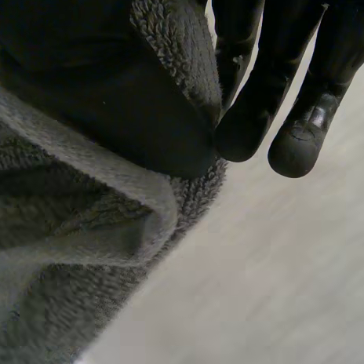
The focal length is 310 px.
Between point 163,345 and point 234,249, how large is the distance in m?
0.22

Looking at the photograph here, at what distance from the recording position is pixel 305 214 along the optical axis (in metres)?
0.54

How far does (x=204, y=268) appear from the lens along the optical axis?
0.56 meters

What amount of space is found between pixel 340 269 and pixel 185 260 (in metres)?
0.27

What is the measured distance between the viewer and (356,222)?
527 mm

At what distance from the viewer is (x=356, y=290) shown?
0.52 meters

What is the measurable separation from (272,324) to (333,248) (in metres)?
0.17

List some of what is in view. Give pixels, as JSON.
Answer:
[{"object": "towel", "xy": [38, 253]}]

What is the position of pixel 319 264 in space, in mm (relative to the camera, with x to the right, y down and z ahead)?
(241, 143, 530)

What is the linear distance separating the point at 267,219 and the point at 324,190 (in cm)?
11.2

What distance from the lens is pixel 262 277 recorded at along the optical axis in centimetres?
54.6

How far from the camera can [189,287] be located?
56.6 centimetres

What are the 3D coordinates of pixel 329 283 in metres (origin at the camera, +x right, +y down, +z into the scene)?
(0.257, 0.176, 0.525)

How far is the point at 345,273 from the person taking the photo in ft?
1.71

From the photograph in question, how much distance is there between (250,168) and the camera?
56.2 cm
